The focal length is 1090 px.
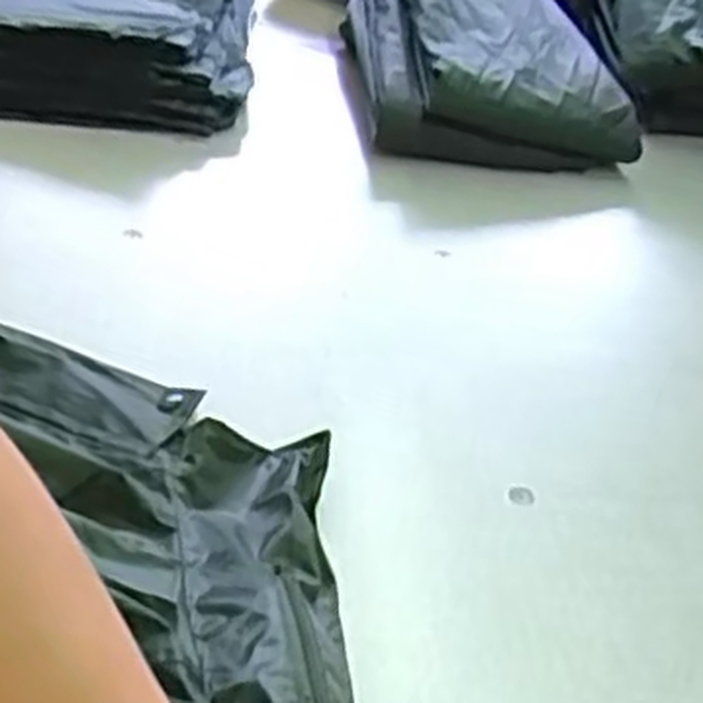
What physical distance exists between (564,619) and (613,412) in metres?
0.172

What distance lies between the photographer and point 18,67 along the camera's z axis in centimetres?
86.7

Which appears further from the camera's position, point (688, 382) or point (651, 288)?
point (651, 288)

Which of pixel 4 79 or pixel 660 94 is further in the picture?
pixel 660 94

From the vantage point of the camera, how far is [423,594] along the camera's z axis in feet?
1.766

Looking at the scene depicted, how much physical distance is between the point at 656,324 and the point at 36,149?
1.585ft

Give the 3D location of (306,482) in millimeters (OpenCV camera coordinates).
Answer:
(-23, 68, 563)

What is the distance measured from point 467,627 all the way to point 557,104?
21.15 inches

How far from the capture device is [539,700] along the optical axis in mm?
487

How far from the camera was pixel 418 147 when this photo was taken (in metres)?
0.903

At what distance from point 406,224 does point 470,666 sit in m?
0.413

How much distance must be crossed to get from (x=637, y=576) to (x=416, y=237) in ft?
1.132

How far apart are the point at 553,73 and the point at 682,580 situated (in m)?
0.538

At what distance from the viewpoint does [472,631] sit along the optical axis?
0.518m

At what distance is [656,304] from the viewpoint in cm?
76.8

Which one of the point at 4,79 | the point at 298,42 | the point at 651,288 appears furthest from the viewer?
the point at 298,42

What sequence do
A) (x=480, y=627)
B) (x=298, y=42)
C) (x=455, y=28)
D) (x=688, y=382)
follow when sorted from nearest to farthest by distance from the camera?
1. (x=480, y=627)
2. (x=688, y=382)
3. (x=455, y=28)
4. (x=298, y=42)

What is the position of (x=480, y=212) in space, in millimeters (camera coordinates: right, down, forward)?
(99, -106, 847)

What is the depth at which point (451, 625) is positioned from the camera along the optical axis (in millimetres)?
520

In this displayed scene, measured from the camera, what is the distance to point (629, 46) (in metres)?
0.996

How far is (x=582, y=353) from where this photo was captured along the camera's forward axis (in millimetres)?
717

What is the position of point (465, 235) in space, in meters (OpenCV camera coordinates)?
(0.084, -0.085, 0.813)

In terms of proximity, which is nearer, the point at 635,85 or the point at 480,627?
the point at 480,627
